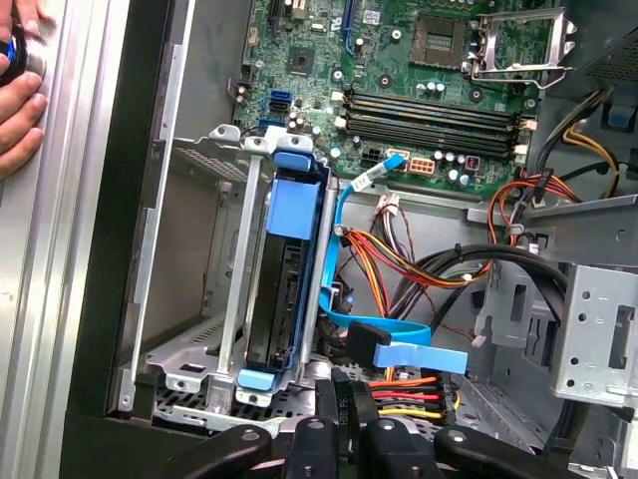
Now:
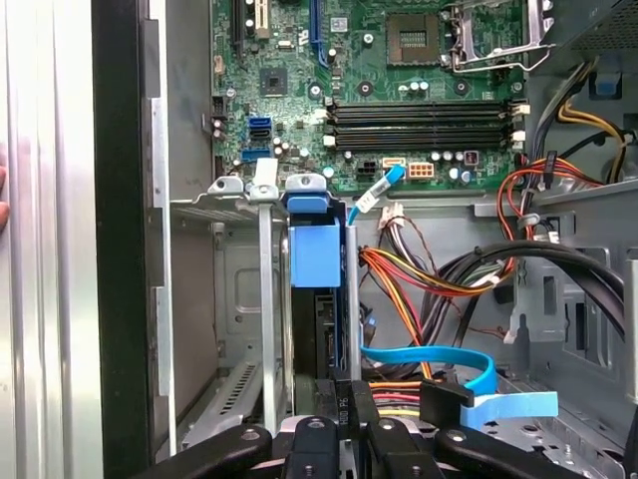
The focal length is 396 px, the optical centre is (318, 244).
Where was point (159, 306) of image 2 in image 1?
[147, 225]
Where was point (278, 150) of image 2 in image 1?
[292, 124]
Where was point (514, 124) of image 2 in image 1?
[519, 137]
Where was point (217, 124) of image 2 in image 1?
[241, 90]
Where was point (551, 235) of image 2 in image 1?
[531, 246]
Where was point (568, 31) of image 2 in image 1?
[586, 57]
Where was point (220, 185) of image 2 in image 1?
[221, 131]
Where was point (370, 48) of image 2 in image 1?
[396, 44]
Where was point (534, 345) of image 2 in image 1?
[499, 351]
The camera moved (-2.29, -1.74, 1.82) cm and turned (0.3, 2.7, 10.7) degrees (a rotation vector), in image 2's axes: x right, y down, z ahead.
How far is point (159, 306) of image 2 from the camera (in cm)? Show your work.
Match in image 1: (147, 225)
Lens distortion: small
Without the rotation = (147, 225) rotated by (-0.3, -2.7, -10.7) degrees = (124, 261)
Parallax in y = 261 − 306 = -45 px
Pixels from centre = 261 − 244 = 17 px
Depth = (focal length × move down − pixels from centre × move ahead) / parallax = (396 × (-1.74) − 17 × 1.82) / (-45) = (-689.04 − 30.94) / (-45) = -719.98 / (-45) = 16.0 cm
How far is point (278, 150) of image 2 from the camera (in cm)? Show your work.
Match in image 1: (292, 124)
Lens distortion: small
Without the rotation = (292, 124) rotated by (-0.3, -2.7, -10.7) degrees = (252, 134)
Parallax in x = 252 − 278 = -26 px
Pixels from centre = 252 − 318 = -66 px
Depth = (focal length × move right − pixels from centre × move ahead) / parallax = (396 × (-2.29) − (-66) × 1.82) / (-26) = (-906.84 − (-120.12)) / (-26) = -786.72 / (-26) = 30.3 cm
